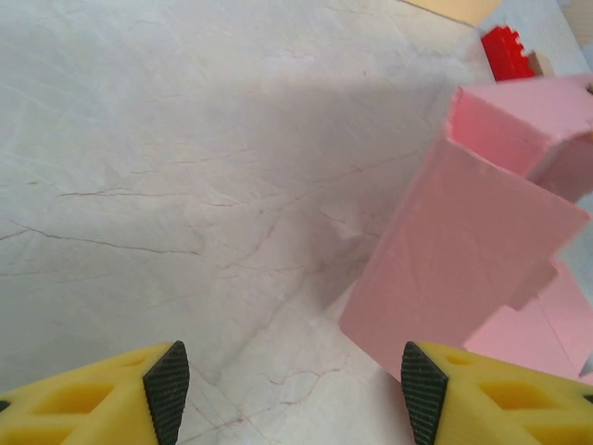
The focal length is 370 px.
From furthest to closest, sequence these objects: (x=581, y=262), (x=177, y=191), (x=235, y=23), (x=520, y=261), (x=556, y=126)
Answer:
(x=581, y=262), (x=235, y=23), (x=177, y=191), (x=556, y=126), (x=520, y=261)

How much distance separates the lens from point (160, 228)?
14.8 cm

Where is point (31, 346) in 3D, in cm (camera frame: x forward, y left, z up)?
(11.5, 8.3, -3.9)

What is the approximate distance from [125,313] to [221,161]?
0.260ft

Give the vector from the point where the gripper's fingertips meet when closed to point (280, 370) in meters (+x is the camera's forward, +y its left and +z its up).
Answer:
(0.061, 0.005, -0.027)

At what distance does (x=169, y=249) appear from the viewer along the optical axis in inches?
5.77

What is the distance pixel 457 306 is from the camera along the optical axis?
120mm

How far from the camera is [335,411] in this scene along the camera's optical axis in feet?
0.526

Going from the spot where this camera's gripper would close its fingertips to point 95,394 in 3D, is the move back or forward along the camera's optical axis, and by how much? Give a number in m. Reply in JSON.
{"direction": "back", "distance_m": 0.023}

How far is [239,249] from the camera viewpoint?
6.40 inches

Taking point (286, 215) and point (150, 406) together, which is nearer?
point (150, 406)

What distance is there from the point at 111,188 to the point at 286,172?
0.084m

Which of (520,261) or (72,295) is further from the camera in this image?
(72,295)

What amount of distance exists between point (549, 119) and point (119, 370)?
154mm

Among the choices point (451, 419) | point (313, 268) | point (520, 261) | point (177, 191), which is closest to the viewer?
point (451, 419)

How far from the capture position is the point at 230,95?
0.188 meters

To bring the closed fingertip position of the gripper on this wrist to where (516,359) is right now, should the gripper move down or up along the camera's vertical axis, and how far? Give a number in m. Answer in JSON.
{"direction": "down", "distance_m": 0.053}

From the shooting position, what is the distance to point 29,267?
0.121 meters

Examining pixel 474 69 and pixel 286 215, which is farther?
pixel 474 69

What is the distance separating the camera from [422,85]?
28.9 centimetres

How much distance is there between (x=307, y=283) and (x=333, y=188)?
0.191 ft

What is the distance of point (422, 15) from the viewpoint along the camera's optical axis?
331mm

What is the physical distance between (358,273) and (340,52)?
154 mm

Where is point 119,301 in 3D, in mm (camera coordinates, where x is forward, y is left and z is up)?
(131, 62, -28)

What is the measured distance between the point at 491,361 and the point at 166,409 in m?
0.070

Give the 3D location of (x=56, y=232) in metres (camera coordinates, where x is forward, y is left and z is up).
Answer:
(0.128, 0.083, -0.003)

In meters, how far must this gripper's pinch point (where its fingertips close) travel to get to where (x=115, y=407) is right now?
0.045
